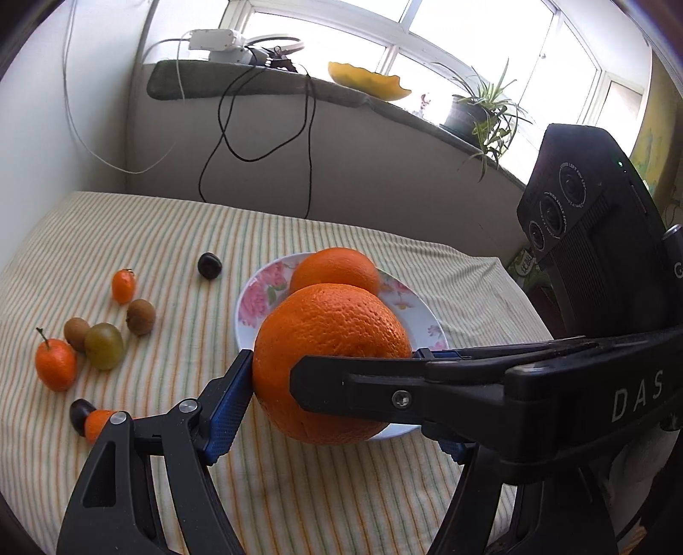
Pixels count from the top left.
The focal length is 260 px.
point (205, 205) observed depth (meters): 0.30
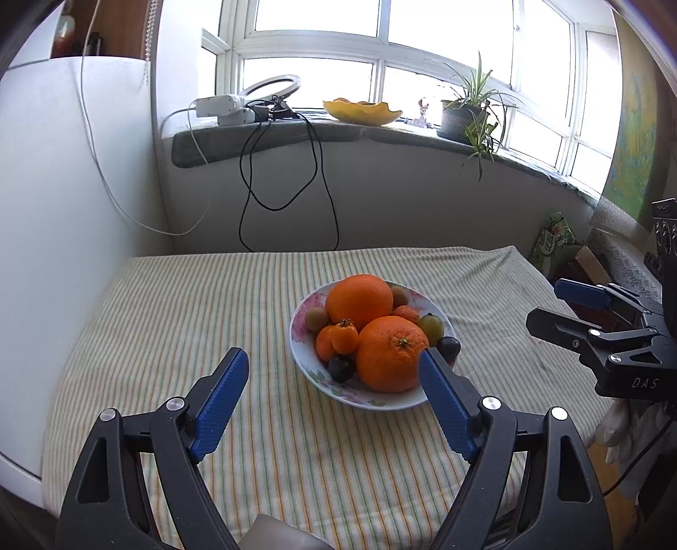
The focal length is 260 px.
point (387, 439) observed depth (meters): 0.20
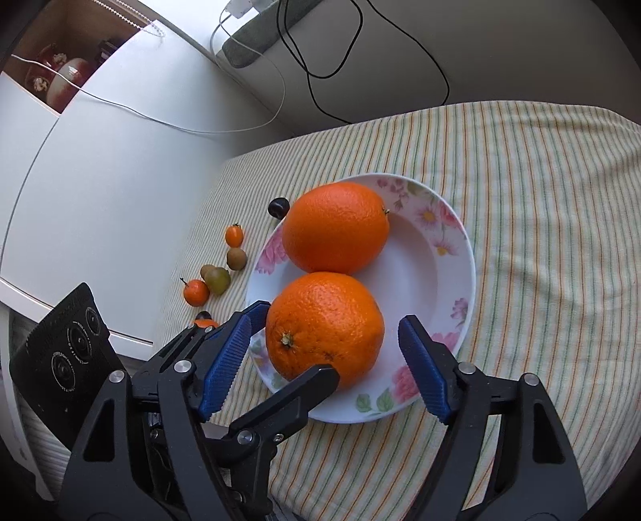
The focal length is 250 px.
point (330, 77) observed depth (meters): 0.39
